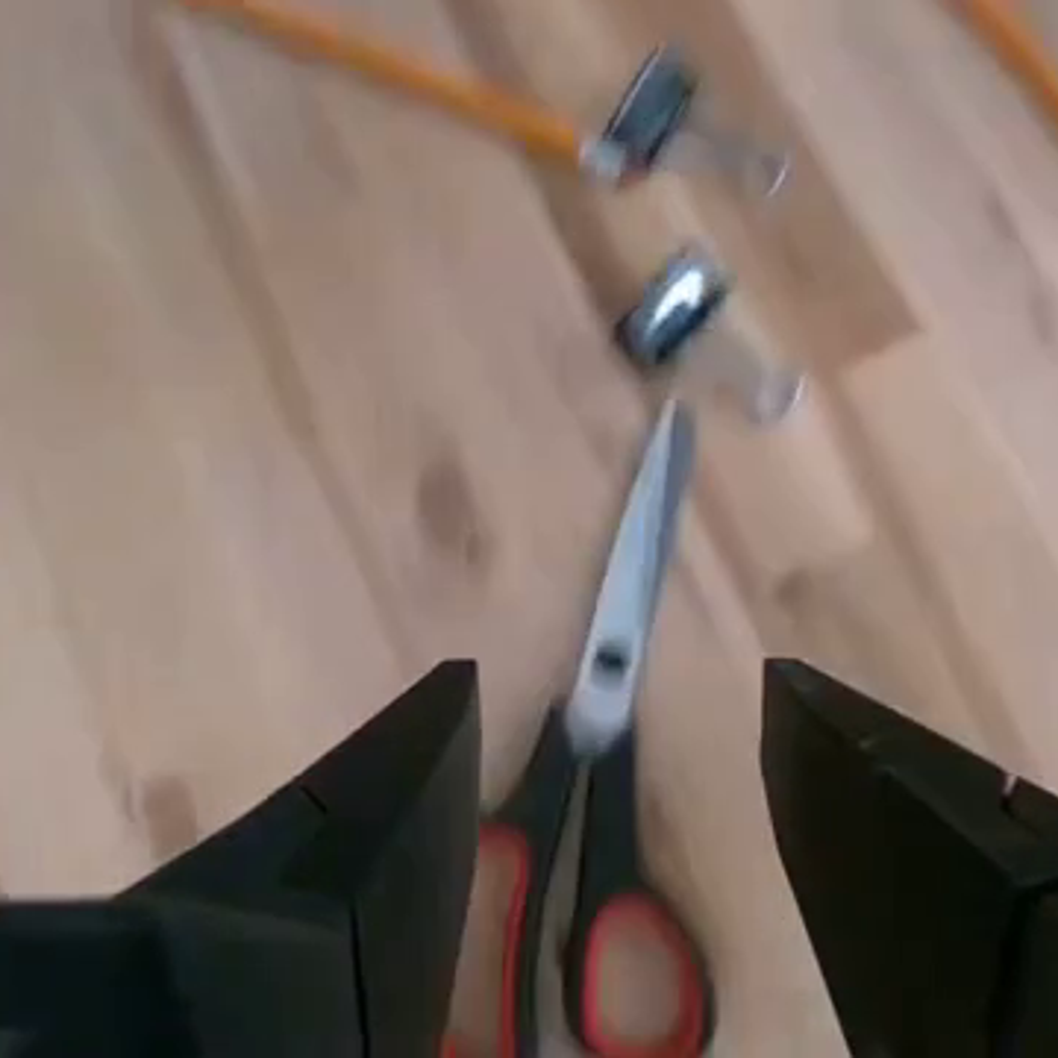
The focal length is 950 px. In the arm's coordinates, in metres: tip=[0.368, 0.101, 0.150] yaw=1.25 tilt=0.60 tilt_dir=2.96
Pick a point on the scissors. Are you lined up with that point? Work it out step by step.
Scissors: pixel (589, 736)
Going straight down, the gripper lands at: (637, 732)
Gap right in the picture ≈ -0.013 m
Gap up in the picture ≈ -0.001 m
Picture right, in the arm's axes = (cos(yaw), sin(yaw)) = (cos(1.25), sin(1.25)) = (0.315, 0.949)
Picture up, in the arm's axes = (-sin(yaw), cos(yaw)) = (-0.949, 0.315)
Move = gap right · picture right + gap up · picture up = -0.013 · (0.315, 0.949) + (-0.001) · (-0.949, 0.315) = (-0.003, -0.013) m
Goal = tip + move = (0.368, 0.101) + (-0.003, -0.013) = (0.365, 0.088) m
Distance to move = √((-0.003)² + (-0.013)²) = 0.013 m
Lined up (within 0.02 m)? 0.013 < 0.02, so yes
